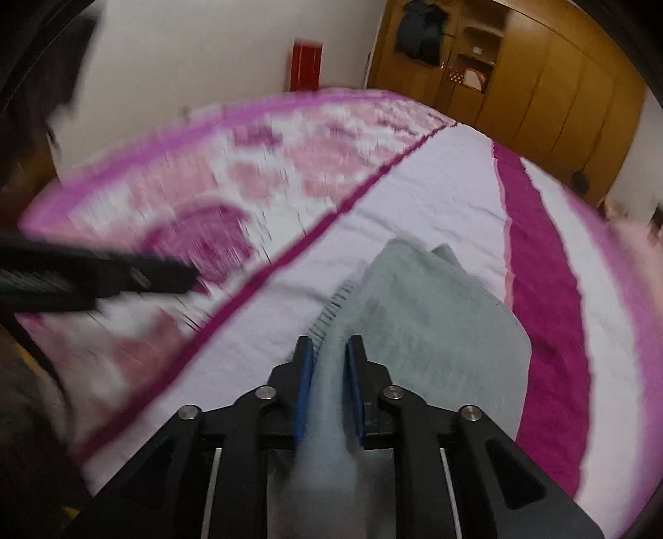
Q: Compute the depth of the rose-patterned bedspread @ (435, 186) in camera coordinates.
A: Approx. 35.7 centimetres.
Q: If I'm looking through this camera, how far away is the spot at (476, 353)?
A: Approx. 13.5 centimetres.
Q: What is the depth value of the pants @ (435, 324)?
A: Approx. 14.9 centimetres.
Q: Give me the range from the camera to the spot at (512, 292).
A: Approx. 24.2 centimetres.
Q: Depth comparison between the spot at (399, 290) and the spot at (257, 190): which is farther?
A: The spot at (257, 190).
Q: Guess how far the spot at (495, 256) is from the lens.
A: Approx. 27.8 centimetres.
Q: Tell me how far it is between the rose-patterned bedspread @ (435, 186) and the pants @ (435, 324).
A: Approx. 28.6 centimetres.
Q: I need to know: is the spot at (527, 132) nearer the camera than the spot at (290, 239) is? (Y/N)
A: N.
